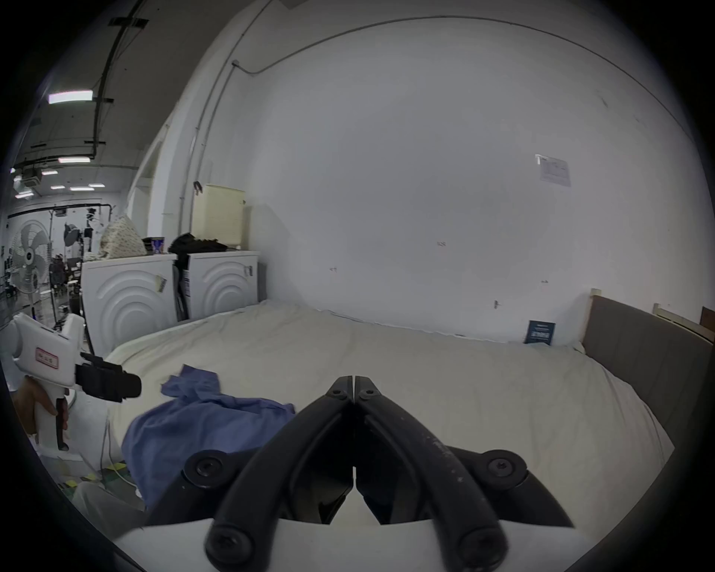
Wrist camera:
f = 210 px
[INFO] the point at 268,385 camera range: 50.9 centimetres
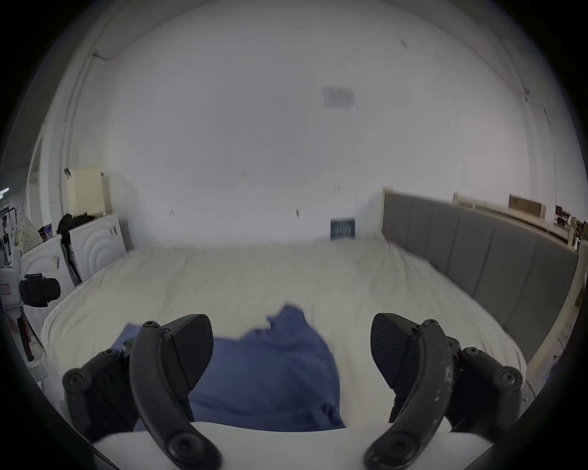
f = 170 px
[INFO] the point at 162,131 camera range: 93.4 centimetres
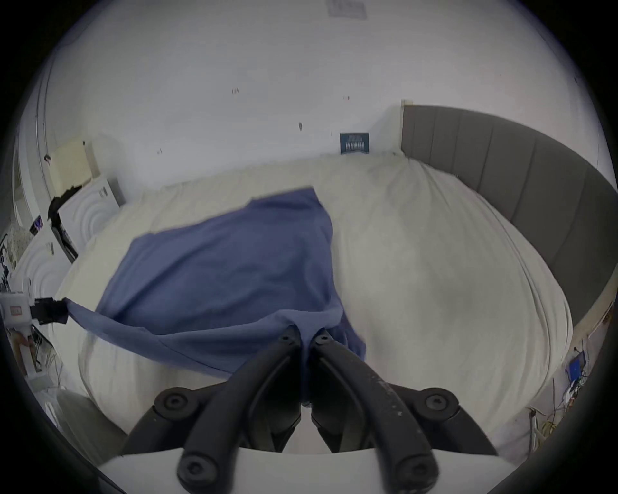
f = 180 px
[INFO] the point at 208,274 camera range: 31.3 centimetres
